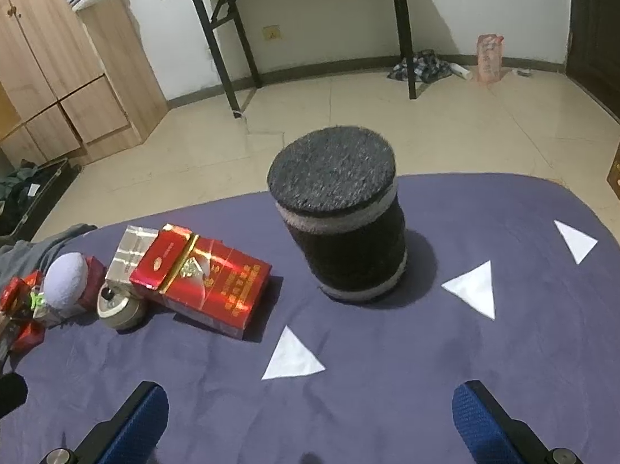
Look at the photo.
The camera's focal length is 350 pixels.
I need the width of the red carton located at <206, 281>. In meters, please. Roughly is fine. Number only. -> 0.06
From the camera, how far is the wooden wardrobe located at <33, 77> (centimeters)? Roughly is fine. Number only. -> 137
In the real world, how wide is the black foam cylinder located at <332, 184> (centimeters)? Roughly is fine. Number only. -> 6
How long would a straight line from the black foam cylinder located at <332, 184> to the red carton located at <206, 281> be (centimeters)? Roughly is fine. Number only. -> 12
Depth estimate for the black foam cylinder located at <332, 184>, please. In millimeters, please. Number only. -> 179
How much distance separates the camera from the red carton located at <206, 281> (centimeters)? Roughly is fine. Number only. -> 25
